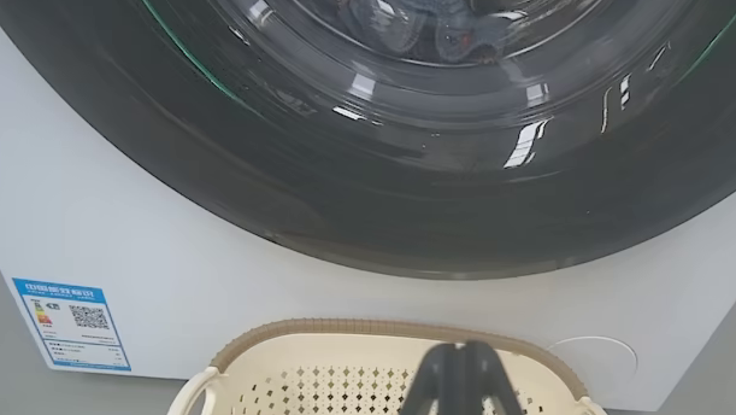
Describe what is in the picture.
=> A white front-loading washing machine with a large dark round door stands behind a cream-coloured basket, with a dark gripper at the bottom edge.
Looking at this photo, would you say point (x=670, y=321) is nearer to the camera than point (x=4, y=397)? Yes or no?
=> yes
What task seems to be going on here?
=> Doing laundry
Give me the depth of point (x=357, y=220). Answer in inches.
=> 14
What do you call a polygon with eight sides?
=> An octagon
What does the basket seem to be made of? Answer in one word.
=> Plastic
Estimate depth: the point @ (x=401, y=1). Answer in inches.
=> 15
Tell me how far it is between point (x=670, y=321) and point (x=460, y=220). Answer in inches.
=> 9
